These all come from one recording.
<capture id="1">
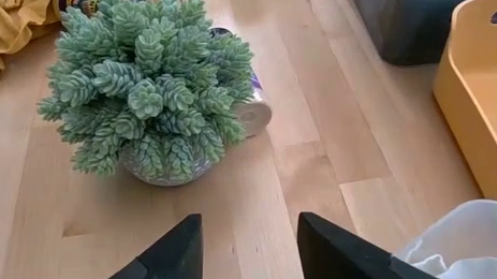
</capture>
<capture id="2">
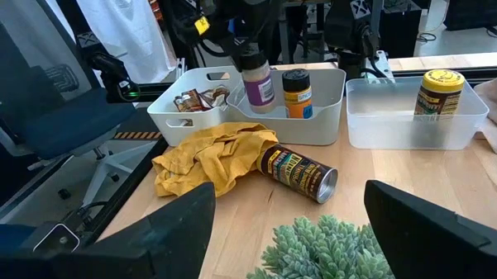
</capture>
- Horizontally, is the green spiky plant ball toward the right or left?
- Right
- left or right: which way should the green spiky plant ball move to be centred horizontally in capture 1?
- Right
